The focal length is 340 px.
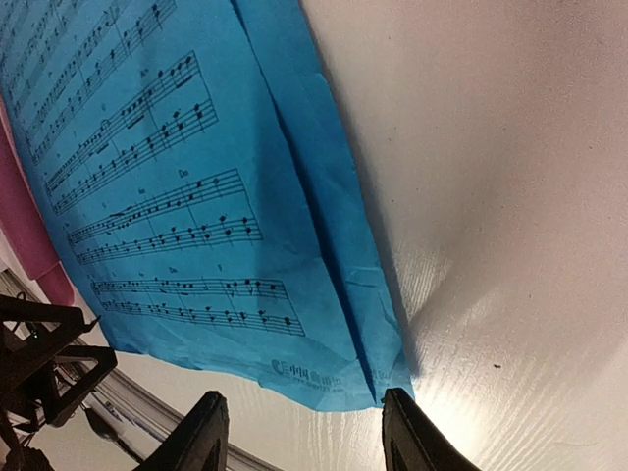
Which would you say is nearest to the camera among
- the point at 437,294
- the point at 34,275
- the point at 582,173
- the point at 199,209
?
the point at 582,173

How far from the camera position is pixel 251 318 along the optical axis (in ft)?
0.406

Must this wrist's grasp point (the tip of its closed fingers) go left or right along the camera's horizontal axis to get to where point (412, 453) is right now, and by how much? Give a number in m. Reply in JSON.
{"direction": "right", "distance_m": 0.025}

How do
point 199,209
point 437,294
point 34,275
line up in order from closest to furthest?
point 437,294, point 199,209, point 34,275

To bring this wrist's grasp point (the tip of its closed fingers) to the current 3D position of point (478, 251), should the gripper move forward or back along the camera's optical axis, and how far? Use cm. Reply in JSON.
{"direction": "back", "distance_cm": 2.0}

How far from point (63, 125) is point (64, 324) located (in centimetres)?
11.1

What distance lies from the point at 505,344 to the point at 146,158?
13.2 centimetres

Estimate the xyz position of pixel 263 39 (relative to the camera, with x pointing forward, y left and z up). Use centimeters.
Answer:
(7.0, 1.0, 4.6)

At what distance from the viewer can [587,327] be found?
0.067 metres

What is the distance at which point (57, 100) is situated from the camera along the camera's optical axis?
12.4 cm

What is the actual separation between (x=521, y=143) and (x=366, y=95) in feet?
0.114

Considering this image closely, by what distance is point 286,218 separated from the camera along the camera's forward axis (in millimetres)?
92

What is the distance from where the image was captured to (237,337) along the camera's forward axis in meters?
0.135

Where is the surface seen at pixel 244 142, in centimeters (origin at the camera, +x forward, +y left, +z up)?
(8.6, 1.6, 2.5)

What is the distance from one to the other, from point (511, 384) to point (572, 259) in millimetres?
48

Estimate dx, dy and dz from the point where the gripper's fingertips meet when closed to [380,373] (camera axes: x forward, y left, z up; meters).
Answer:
(0.012, -0.025, 0.006)

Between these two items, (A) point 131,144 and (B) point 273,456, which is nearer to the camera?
(A) point 131,144

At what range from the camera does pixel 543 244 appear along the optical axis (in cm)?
6.5

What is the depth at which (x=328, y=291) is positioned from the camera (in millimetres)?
99

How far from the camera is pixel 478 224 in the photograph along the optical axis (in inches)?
2.78

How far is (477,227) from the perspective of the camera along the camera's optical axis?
71mm

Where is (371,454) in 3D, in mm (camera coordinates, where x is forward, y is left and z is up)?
(143, -32, -110)

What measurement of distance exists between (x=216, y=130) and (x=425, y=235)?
0.062 meters

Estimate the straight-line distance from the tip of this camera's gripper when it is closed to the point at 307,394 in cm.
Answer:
3.9

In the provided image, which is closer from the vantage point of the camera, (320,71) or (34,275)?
(320,71)

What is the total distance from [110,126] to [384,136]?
0.104m
